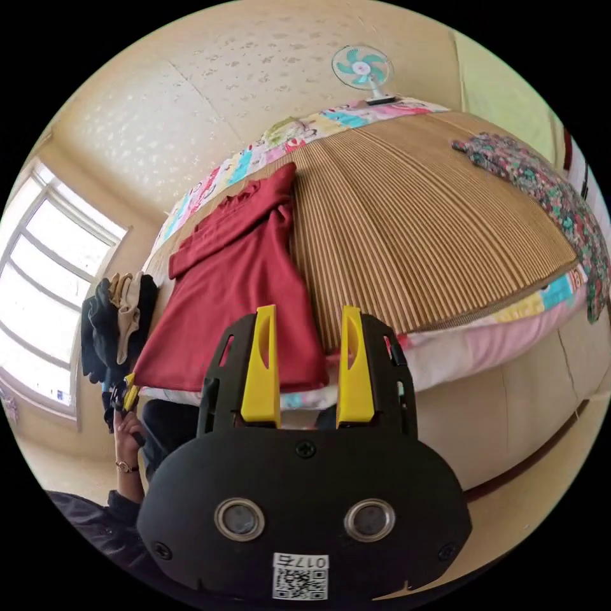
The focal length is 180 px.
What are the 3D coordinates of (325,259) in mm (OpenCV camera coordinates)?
(36, -94, 324)

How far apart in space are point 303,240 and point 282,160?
0.627m

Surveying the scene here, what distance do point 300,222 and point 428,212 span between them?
0.283m

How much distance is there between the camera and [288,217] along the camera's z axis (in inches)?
15.47

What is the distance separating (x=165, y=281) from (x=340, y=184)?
2.763 ft

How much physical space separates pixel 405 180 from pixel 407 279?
28.3 centimetres

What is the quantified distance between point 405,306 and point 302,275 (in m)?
0.188

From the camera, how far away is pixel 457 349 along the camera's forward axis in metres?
0.190

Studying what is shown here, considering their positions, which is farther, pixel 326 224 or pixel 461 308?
pixel 326 224

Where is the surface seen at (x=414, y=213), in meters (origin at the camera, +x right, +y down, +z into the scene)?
(0.210, -0.187, 0.281)

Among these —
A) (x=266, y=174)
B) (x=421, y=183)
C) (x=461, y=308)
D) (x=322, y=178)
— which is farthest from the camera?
(x=266, y=174)

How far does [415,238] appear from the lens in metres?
0.264

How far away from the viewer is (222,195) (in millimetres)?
799

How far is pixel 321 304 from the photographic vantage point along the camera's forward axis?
0.960 ft

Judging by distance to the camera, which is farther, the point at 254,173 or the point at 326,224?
the point at 254,173

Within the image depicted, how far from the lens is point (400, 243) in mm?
273

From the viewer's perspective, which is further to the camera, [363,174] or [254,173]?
[254,173]

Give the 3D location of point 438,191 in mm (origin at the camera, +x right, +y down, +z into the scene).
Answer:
(288, -257, 273)

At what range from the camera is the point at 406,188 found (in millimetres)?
310

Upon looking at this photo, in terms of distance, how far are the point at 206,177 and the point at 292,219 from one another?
71.94 inches

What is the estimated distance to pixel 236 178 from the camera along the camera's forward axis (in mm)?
845

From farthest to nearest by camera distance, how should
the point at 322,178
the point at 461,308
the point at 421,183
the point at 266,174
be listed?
the point at 266,174
the point at 322,178
the point at 421,183
the point at 461,308

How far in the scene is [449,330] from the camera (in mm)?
196
